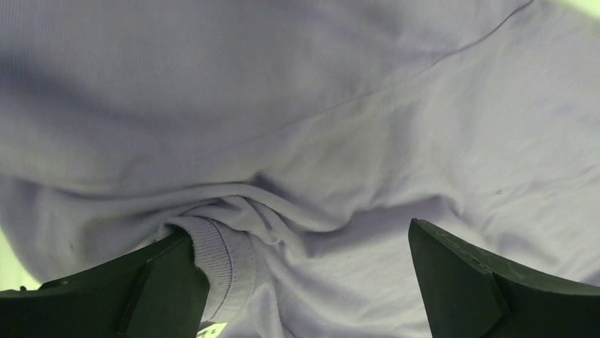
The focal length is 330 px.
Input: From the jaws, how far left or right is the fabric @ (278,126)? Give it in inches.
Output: Around 0.6 inches to the left.
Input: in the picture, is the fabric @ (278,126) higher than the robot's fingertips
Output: Yes.
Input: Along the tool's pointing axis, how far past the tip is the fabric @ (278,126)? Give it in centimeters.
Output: It's 3.0 centimeters.
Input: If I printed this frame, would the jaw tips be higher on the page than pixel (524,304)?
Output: Yes.
